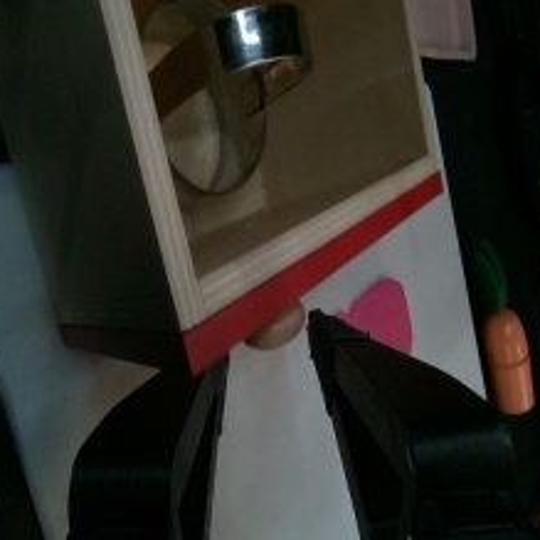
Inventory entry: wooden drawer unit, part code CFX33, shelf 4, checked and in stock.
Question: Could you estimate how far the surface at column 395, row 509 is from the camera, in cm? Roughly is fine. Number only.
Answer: 10

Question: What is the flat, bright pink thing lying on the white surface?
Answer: A pink heart shape

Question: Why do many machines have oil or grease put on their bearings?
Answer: It reduces friction and wear between the moving parts.

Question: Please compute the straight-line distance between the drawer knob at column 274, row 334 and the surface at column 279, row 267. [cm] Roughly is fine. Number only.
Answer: 4

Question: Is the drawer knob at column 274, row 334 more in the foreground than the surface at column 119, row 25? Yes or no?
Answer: No

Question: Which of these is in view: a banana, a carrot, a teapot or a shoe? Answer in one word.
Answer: Carrot

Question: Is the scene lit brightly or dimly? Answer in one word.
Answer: Dimly

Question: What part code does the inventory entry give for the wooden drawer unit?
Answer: CFX33

